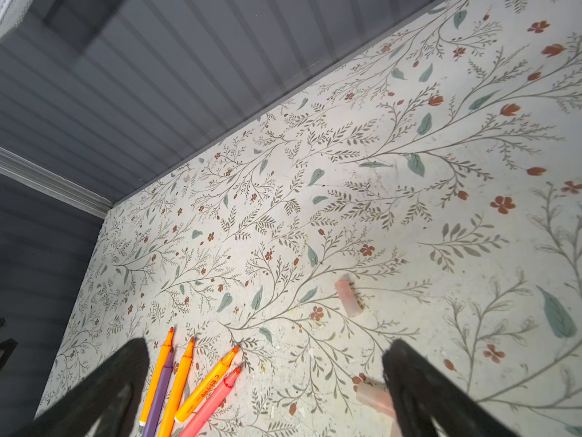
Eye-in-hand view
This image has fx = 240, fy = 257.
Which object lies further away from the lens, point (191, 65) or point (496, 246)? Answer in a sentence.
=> Between point (496, 246) and point (191, 65), the one that lies farther from the camera is point (191, 65).
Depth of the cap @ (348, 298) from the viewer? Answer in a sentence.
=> From the viewpoint of this photo, the cap @ (348, 298) is 27.6 centimetres away.
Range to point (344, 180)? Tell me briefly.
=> Point (344, 180) appears at a camera distance of 34.9 centimetres.
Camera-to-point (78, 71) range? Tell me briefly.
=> Along the camera's viewing axis, point (78, 71) is 44.5 centimetres out.
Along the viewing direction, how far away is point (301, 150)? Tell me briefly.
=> Point (301, 150) is at a depth of 41.3 centimetres.
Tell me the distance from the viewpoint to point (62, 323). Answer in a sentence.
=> From where the picture was taken, point (62, 323) is about 61.4 centimetres away.
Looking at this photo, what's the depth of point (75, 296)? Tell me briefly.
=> Point (75, 296) has a depth from the camera of 66.2 centimetres.
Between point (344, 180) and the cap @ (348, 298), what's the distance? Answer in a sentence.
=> The 3D distance between point (344, 180) and the cap @ (348, 298) comes to 15.0 centimetres.
